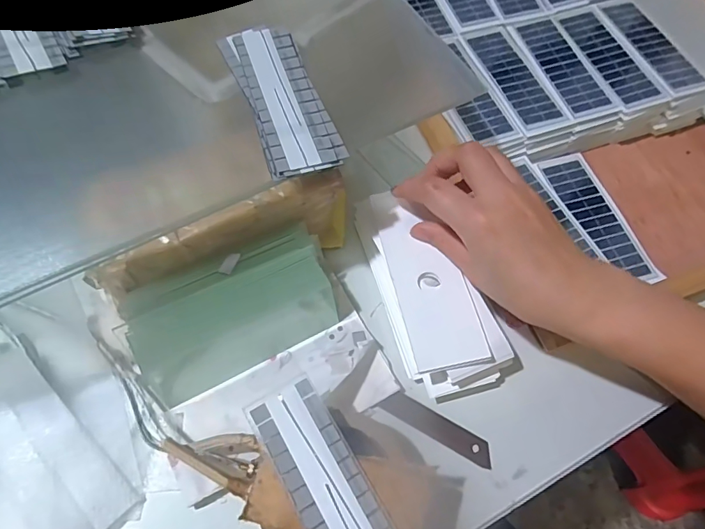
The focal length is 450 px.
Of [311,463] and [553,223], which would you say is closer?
[311,463]

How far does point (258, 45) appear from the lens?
317 mm

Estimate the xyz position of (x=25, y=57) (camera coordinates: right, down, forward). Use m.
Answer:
(-0.212, -0.135, 0.293)

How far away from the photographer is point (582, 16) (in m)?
0.477

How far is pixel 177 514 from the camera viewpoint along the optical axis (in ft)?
0.941

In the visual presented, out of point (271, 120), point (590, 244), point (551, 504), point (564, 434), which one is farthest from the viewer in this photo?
point (551, 504)

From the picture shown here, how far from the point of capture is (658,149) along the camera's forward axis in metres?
0.462

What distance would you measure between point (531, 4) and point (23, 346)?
55.9 cm

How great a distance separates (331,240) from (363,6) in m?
0.187

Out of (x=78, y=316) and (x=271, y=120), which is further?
(x=78, y=316)

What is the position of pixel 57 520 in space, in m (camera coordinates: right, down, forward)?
(-0.174, 0.151, 0.267)

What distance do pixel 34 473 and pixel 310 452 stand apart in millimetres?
168

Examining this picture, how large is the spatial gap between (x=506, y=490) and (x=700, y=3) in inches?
27.72

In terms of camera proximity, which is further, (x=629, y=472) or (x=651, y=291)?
(x=629, y=472)

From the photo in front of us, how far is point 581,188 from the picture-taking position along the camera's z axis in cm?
42.4

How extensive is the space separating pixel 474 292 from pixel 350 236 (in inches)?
4.60

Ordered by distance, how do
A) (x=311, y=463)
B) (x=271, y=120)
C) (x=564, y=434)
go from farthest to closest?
(x=564, y=434) → (x=271, y=120) → (x=311, y=463)

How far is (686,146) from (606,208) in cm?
14.1

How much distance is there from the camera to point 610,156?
0.453m

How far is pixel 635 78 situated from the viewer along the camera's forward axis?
0.442m

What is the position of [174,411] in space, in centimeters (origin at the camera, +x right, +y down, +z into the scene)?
(-12.3, 10.1, 31.1)

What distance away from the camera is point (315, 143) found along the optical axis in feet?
0.939

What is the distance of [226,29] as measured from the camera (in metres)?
0.355
